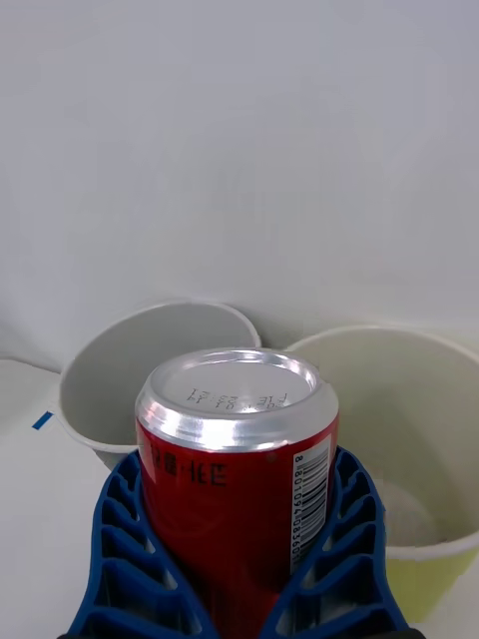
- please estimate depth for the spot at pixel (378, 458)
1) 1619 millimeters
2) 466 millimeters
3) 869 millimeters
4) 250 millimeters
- 2
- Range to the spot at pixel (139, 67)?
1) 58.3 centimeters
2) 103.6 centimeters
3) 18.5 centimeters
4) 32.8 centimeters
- 4
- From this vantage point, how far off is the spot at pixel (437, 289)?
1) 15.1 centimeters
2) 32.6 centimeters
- 2
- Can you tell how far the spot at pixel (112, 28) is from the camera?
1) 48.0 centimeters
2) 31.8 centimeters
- 2
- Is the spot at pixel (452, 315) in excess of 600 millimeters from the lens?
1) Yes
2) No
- 2
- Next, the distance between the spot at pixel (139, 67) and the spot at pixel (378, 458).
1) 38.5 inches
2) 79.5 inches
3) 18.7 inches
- 3
